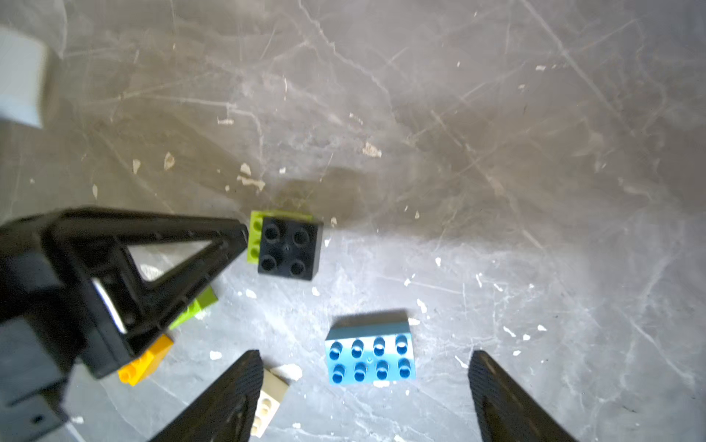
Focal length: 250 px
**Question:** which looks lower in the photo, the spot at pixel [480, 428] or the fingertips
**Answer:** The spot at pixel [480, 428]

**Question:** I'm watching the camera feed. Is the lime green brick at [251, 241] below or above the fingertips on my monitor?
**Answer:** Above

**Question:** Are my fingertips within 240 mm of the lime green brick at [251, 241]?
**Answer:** Yep

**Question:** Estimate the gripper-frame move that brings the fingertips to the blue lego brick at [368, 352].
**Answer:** 5 mm to the right, 73 mm down, 61 mm forward

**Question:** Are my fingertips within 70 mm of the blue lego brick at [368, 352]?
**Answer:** Nope

